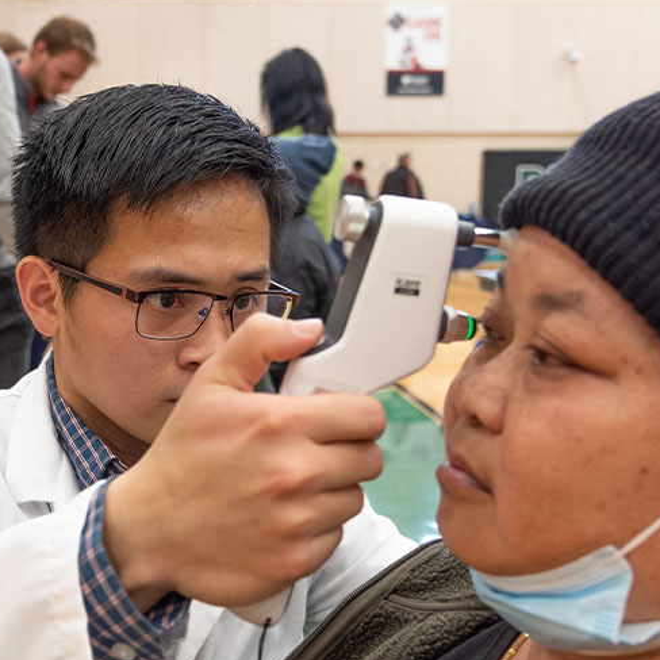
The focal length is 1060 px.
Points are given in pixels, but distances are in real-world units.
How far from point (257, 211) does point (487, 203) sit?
1100cm

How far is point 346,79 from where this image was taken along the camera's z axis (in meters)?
12.0

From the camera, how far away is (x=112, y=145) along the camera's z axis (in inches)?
52.7

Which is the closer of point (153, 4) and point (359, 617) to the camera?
point (359, 617)

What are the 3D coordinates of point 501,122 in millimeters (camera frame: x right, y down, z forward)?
(1963, -2375, 12239)

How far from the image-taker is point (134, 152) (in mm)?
1321

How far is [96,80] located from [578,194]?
1178 centimetres

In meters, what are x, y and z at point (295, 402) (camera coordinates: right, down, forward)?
(-0.03, 0.05, 0.78)

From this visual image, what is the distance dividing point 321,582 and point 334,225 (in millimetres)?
637

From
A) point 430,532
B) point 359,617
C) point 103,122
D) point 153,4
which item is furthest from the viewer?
point 153,4

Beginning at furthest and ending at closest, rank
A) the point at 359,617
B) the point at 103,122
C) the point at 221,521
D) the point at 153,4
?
the point at 153,4
the point at 103,122
the point at 359,617
the point at 221,521

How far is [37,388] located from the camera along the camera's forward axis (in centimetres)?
135

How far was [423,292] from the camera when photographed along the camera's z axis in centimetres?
86

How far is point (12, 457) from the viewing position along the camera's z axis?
1257 millimetres

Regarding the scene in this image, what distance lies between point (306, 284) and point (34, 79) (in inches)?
72.1

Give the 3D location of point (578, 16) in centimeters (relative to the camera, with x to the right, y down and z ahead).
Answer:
(277, -349, 1196)

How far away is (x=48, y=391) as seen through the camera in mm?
1347

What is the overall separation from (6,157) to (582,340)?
2.42 metres

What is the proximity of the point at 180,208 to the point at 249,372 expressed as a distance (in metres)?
0.57

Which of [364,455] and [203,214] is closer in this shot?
[364,455]

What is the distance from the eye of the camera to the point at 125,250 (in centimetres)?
132

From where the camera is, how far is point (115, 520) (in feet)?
2.68

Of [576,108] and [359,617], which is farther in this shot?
[576,108]
